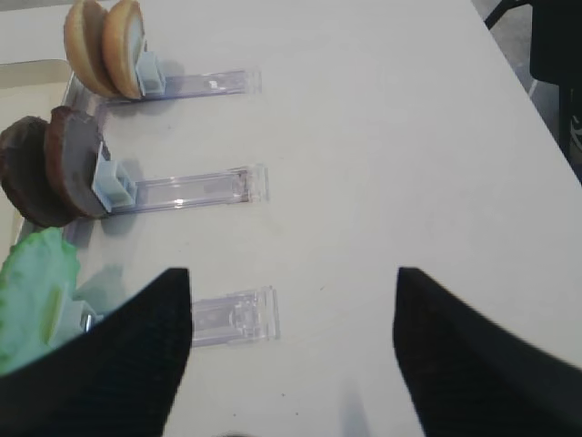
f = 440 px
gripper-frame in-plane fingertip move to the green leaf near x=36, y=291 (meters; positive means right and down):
-0.15, 0.08
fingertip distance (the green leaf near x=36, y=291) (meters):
0.22
